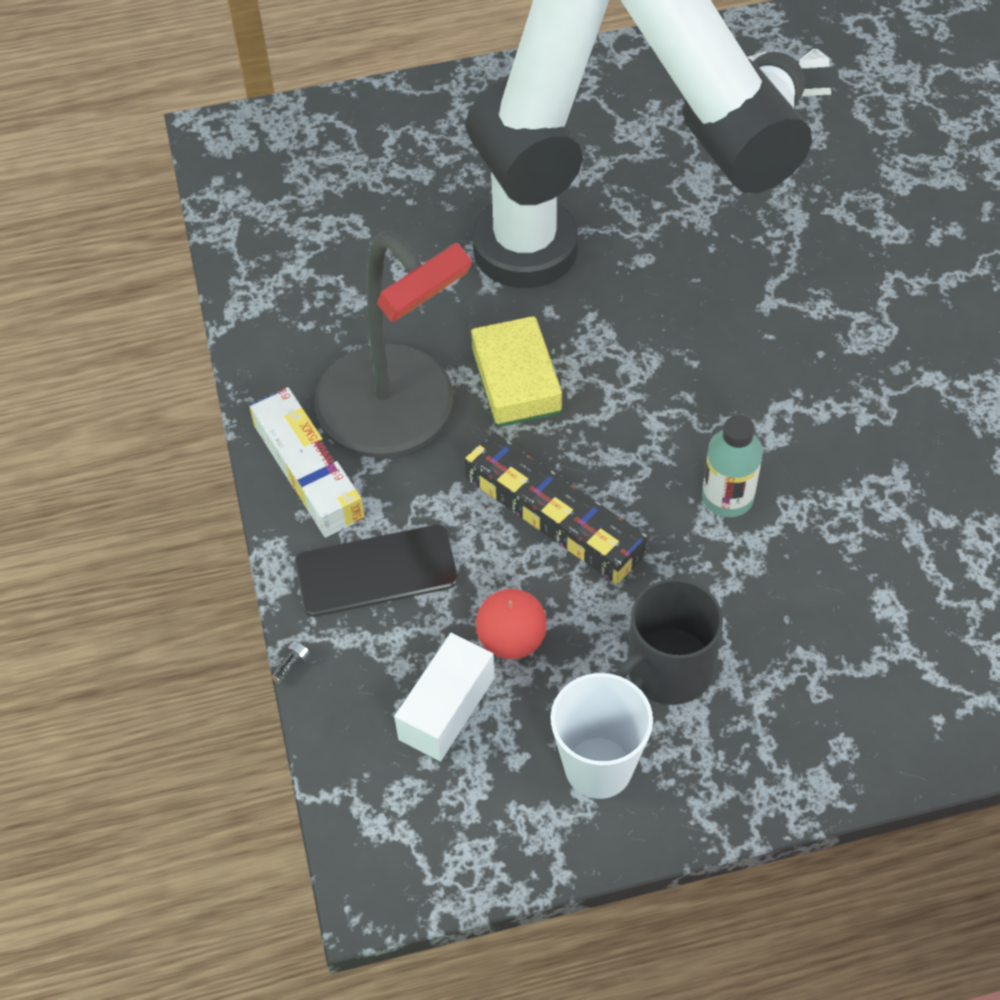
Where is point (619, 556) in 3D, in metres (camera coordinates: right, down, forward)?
(0.117, 0.055, 1.564)

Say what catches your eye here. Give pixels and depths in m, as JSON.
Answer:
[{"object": "bolt", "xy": [292, 659], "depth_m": 1.533}, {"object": "mug", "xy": [673, 631], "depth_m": 1.553}]

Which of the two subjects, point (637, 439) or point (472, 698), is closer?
point (472, 698)

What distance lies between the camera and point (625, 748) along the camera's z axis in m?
1.477

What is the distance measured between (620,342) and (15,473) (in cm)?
135.3

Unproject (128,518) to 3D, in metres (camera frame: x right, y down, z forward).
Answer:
(-0.619, 0.031, 2.655)

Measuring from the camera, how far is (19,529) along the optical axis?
2.647 meters

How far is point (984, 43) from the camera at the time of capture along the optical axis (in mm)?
2033

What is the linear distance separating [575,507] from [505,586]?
0.347ft

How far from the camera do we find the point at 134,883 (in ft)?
7.526

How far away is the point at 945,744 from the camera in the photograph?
1483 mm

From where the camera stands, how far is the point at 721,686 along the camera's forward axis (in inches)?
59.94

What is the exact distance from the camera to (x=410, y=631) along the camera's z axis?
1565 mm

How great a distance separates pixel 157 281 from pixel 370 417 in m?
1.392

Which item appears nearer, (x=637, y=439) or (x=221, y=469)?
(x=637, y=439)

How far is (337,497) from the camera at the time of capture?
1.611 meters

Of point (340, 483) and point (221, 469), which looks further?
point (221, 469)

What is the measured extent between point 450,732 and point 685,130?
2.851 feet
